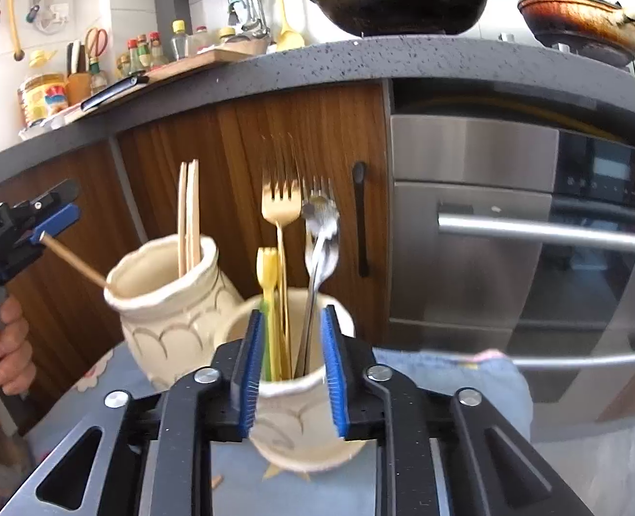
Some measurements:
### Estimate depth: the gold fork at (280,204). Use inches. Number only.
7.9

### Estimate how far from the lens the steel oven at (538,238) is. Use inches. Number only.
10.1

### Which one is more in the foreground, the spot at pixel (216,370) or the dark counter at (343,63)?
spot at pixel (216,370)

### Is the yellow fork at (267,273) farther from the camera than the spot at pixel (425,385), or is it the other way around?
spot at pixel (425,385)

### Tell me if the blue cloth at (450,385) is beyond 15 inches from the camera. Write 1 for yes and 0 for no.
0

